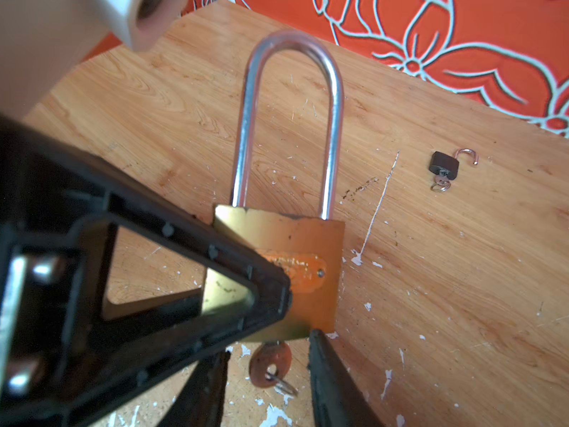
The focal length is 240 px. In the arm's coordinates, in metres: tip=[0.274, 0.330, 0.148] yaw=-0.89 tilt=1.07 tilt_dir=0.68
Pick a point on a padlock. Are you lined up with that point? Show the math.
Padlock: at (319, 240)
Spot straight below the gripper: (265, 342)
Gap right in the image ~ 0.022 m
Gap up in the image ~ 0.031 m
Image right, in the arm's axes = (cos(yaw), sin(yaw)) = (cos(-0.89), sin(-0.89)) = (0.629, -0.777)
Image up, in the arm's axes = (-sin(yaw), cos(yaw)) = (0.777, 0.629)
Move = gap right * image right + gap up * image up = 0.022 * (0.629, -0.777) + 0.031 * (0.777, 0.629) = (0.038, 0.002) m
New position = tip + move = (0.274, 0.330) + (0.038, 0.002) = (0.312, 0.332) m
Length of the move = sqrt(0.038**2 + 0.002**2) = 0.038 m
Lined up (within 0.02 m)? 0.038 >= 0.02, so no
